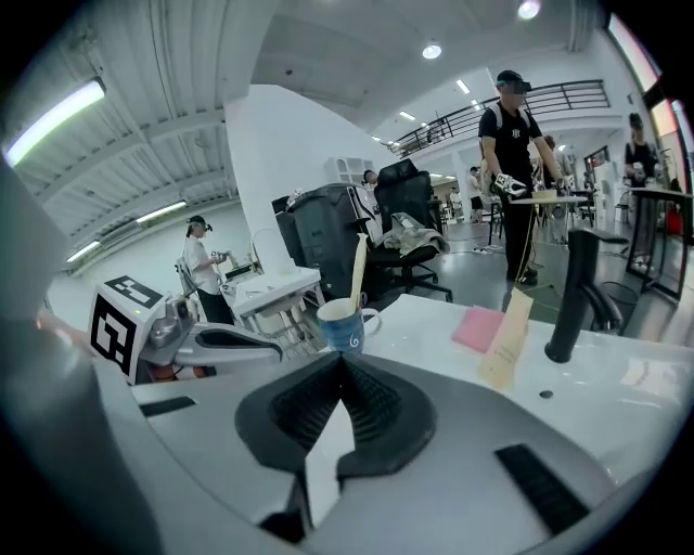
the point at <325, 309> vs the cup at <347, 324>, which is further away the point at <325, 309>
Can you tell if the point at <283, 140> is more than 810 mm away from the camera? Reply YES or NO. YES
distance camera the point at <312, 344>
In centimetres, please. about 115.3 cm
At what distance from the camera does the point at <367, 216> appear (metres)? about 1.379 m
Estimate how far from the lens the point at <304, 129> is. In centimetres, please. about 219.1 cm
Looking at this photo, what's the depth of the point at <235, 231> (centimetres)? about 378.3 cm
